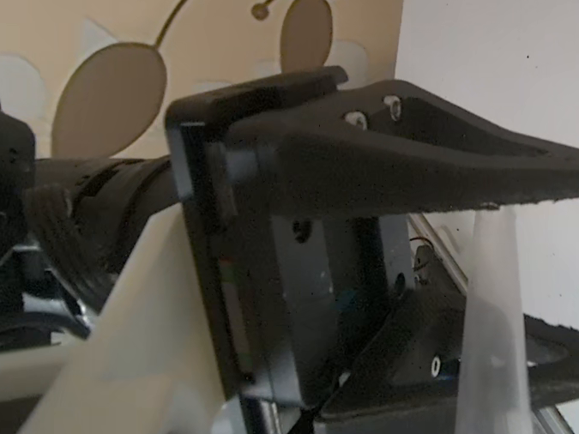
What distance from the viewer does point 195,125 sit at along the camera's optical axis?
0.16m

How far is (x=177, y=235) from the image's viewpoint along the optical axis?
6.24 inches

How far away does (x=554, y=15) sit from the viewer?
1.082 feet

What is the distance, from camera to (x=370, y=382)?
158 mm

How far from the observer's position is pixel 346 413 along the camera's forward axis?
5.96 inches

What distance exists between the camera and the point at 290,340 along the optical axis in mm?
154

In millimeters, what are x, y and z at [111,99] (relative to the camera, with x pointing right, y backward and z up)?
(-163, -653, 112)

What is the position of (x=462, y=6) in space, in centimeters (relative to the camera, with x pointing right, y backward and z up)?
(13.9, -44.4, 16.1)

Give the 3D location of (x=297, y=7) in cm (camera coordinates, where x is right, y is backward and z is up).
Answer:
(1.2, -62.9, 20.9)

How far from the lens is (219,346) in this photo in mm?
165

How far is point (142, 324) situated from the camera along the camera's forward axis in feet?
0.45

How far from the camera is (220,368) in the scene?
166 millimetres
